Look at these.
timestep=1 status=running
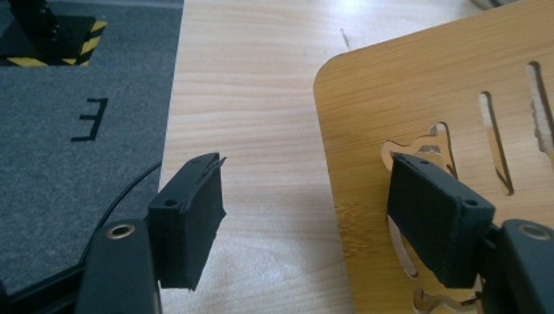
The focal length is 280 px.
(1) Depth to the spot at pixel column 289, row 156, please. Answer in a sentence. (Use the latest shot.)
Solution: From where the picture was taken, the spot at pixel column 289, row 156 is about 0.175 meters away.
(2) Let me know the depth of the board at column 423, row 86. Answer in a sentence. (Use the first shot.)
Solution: The scene depth at the board at column 423, row 86 is 0.096 meters.
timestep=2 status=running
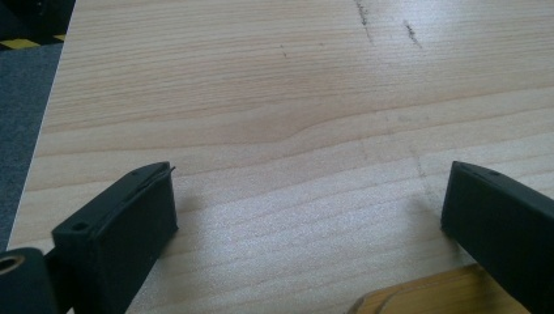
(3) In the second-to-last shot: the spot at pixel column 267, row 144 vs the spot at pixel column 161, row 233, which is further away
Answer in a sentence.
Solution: Between the spot at pixel column 267, row 144 and the spot at pixel column 161, row 233, the more distant from the lens is the spot at pixel column 267, row 144.
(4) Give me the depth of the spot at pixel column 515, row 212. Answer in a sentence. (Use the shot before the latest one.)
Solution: Measured from the camera, the spot at pixel column 515, row 212 is 0.088 meters away.
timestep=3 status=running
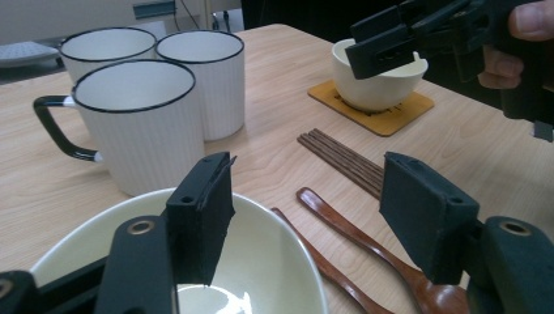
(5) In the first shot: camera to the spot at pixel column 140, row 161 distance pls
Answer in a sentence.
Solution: The spot at pixel column 140, row 161 appears at a camera distance of 0.884 meters.
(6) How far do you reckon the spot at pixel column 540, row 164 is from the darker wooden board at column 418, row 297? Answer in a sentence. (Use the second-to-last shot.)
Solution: As the crow flies, the spot at pixel column 540, row 164 to the darker wooden board at column 418, row 297 is 0.074 meters.
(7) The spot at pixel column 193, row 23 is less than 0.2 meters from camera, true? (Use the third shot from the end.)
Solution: nope
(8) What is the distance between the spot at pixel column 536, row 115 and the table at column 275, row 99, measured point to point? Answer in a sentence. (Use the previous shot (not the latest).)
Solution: The segment joining the spot at pixel column 536, row 115 and the table at column 275, row 99 has a length of 0.108 meters.
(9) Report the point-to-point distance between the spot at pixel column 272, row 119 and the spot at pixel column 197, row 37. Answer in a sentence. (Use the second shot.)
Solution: The distance separating the spot at pixel column 272, row 119 and the spot at pixel column 197, row 37 is roughly 0.062 meters.
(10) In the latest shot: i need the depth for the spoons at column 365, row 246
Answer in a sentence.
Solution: The range from the camera to the spoons at column 365, row 246 is 0.223 meters.
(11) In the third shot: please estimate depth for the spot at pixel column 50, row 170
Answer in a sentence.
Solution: The estimated depth of the spot at pixel column 50, row 170 from the camera is 0.272 meters.
